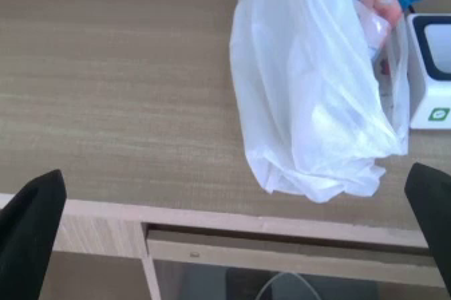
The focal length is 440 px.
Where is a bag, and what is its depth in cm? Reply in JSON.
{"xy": [313, 87], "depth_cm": 33.3}
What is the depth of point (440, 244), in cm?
11.0
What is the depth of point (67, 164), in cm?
41.7
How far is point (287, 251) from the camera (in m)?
0.473
